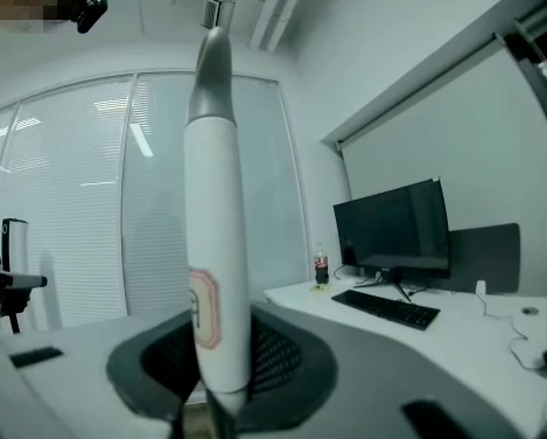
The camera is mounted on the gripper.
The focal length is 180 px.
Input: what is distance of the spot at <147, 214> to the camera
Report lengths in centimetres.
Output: Looks like 80.3 cm.
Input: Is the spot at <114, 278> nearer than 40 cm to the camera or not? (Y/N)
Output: N
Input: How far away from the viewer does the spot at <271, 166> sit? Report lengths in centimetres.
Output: 114.7 cm from the camera.
